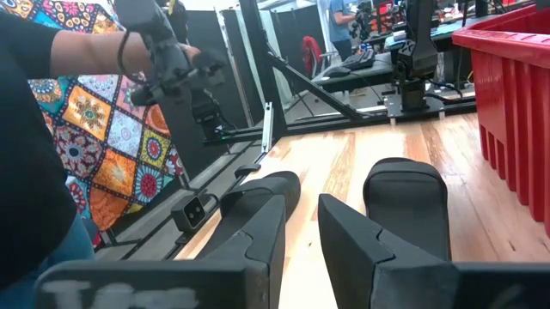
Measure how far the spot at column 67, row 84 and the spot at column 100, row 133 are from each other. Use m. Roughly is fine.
0.4 m
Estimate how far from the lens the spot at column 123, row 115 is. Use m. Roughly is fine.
2.1 m
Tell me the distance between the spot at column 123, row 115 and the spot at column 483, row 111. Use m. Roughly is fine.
2.3 m
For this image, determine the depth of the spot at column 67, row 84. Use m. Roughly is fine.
1.8 m
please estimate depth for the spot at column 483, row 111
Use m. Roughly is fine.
0.4 m
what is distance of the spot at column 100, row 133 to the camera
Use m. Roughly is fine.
2.0 m
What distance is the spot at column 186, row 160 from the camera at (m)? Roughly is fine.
2.8 m
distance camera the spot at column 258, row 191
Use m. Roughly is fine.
0.4 m
